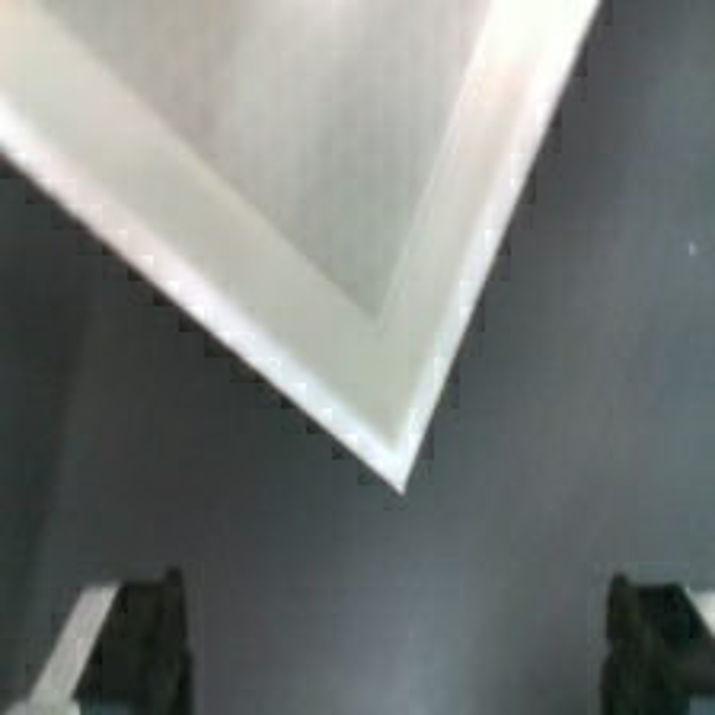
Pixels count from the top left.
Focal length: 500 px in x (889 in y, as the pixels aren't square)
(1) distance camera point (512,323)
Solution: About 14.4 cm.
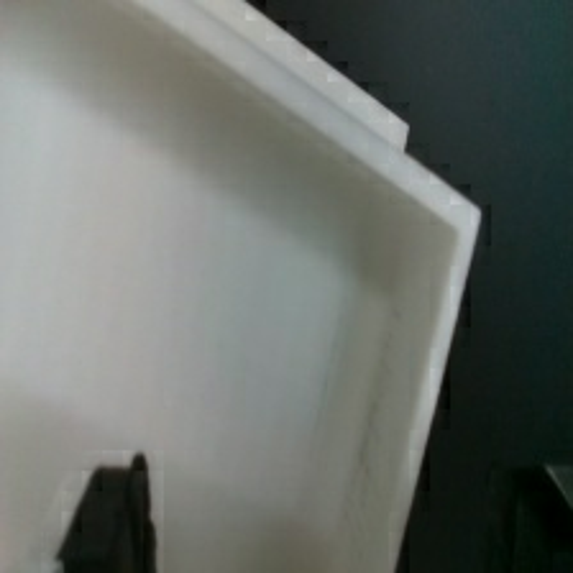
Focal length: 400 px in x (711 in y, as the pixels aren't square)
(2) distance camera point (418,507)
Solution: About 23.5 cm.
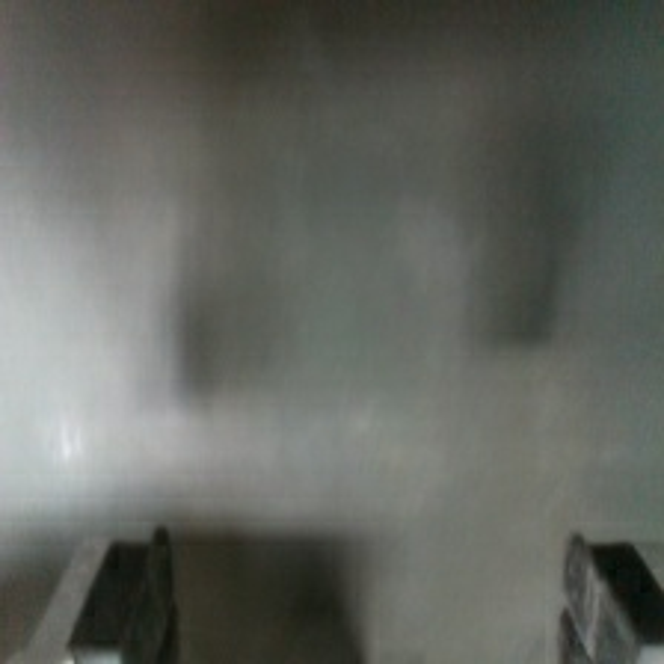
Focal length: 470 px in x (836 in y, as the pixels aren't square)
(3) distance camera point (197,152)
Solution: About 8.0 cm.
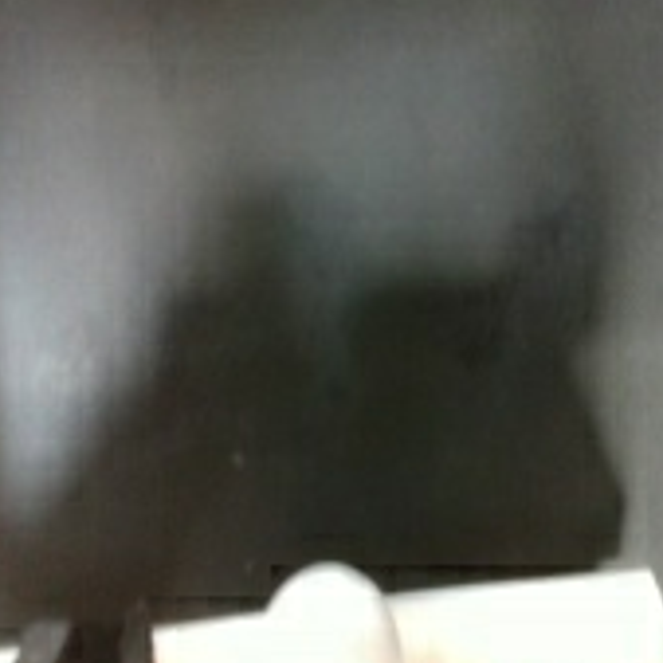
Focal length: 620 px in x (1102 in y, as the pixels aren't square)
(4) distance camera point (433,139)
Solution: About 8.7 cm.
